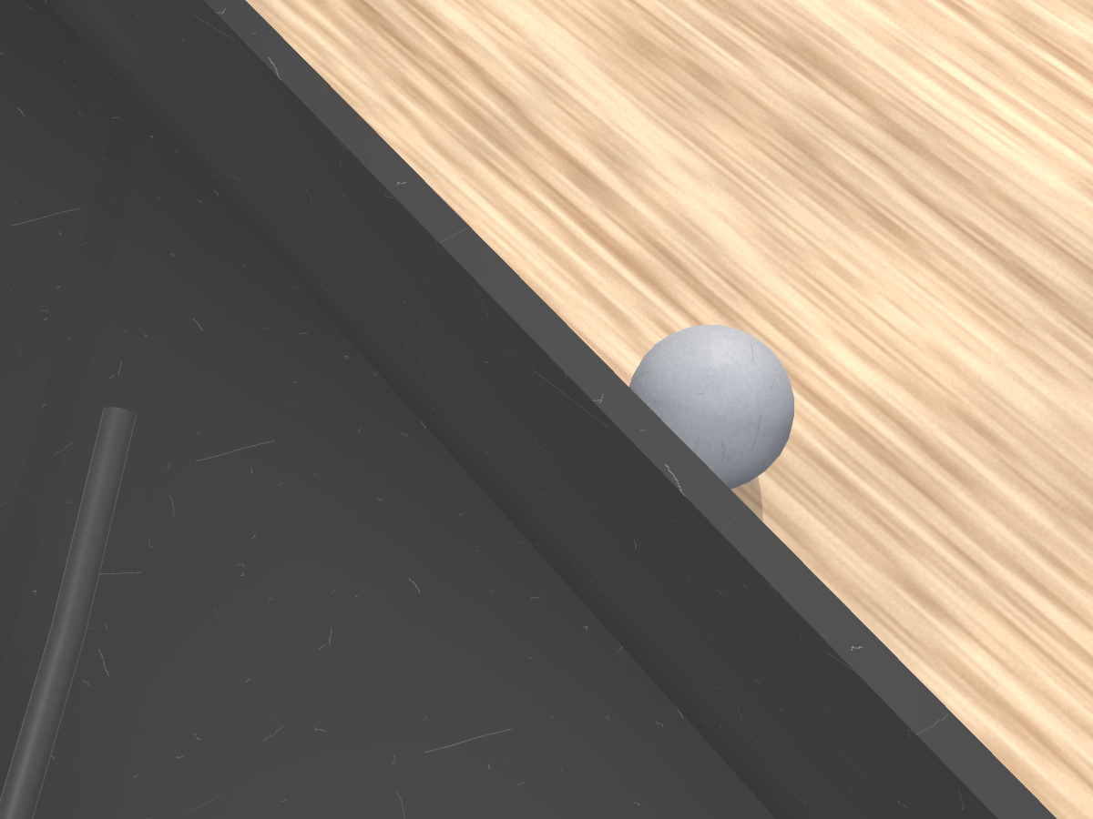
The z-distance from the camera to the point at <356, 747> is 26.2 centimetres.
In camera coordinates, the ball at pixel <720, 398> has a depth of 25.4 centimetres.
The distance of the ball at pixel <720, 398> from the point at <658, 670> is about 5.3 centimetres.
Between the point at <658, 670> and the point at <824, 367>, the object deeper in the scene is the point at <824, 367>.
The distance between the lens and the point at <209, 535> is 28.3 centimetres.
